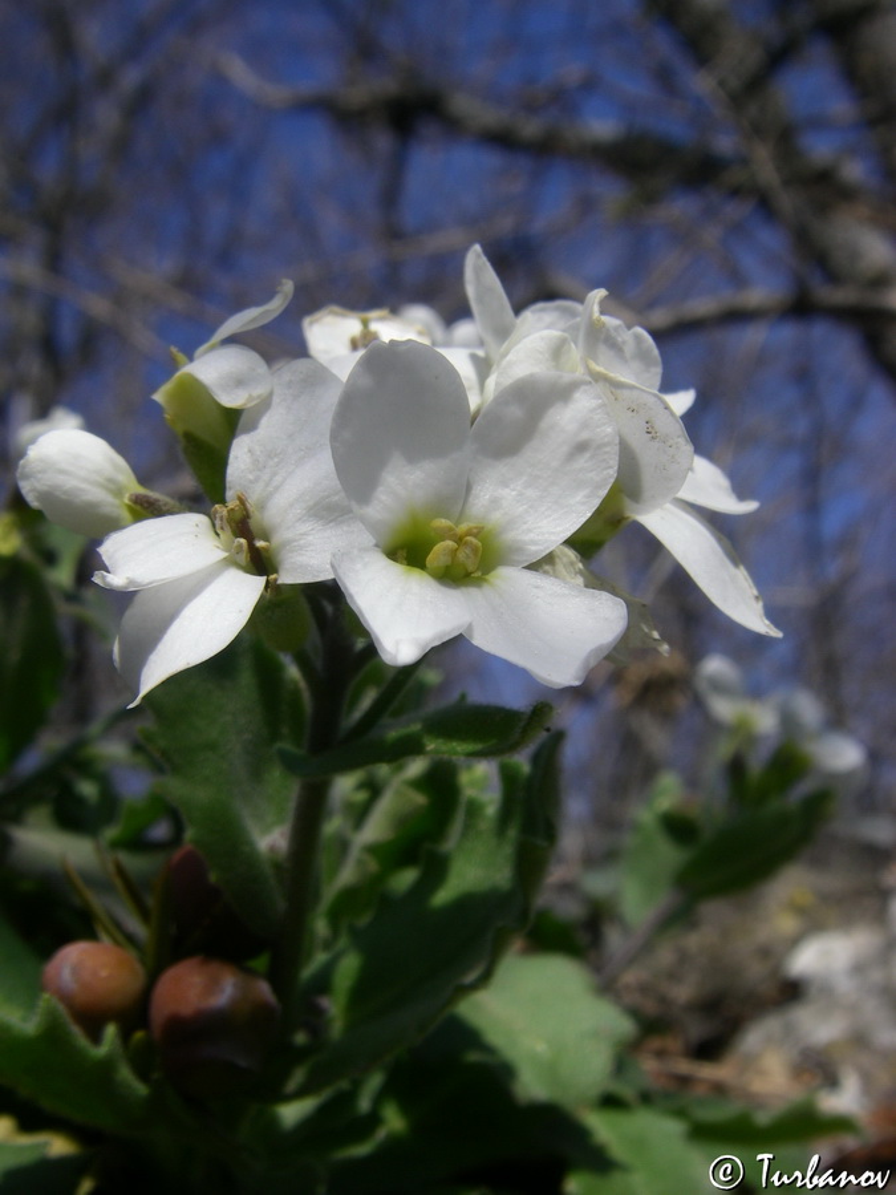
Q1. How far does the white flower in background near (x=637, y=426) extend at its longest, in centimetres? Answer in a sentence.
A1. It measures roughly 3.1 centimetres.

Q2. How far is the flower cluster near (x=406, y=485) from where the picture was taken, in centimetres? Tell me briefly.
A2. Depth: 9.6 centimetres.

